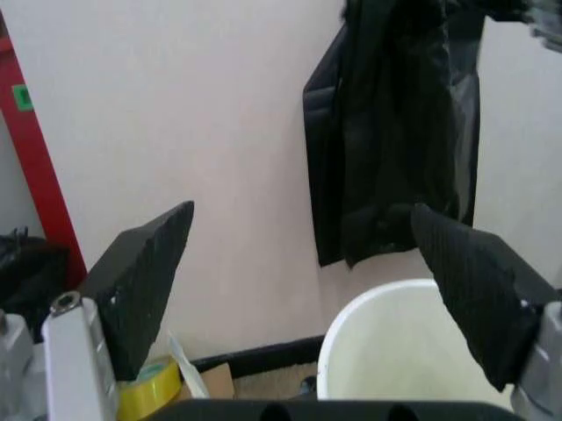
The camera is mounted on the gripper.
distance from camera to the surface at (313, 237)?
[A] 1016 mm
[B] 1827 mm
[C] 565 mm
C
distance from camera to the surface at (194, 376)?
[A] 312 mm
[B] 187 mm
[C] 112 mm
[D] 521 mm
D
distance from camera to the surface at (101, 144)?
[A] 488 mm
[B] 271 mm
A
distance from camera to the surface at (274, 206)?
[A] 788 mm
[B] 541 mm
B
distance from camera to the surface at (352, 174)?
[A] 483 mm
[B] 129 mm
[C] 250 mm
A
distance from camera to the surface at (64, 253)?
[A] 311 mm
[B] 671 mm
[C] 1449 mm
B
